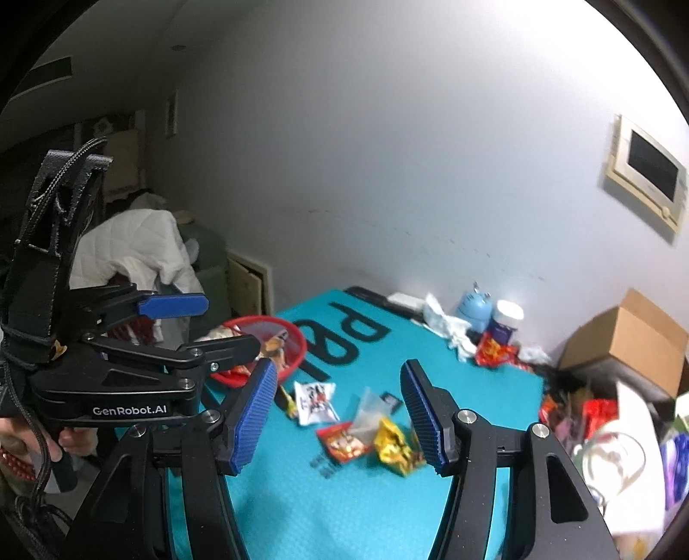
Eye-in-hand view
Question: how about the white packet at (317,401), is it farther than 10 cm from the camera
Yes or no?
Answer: yes

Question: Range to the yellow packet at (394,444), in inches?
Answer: 11.0

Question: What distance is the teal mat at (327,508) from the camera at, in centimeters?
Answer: 23.9

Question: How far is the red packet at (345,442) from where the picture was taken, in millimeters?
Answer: 308

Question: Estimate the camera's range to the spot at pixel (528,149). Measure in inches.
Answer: 15.1

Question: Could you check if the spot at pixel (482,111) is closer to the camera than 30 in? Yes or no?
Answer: yes

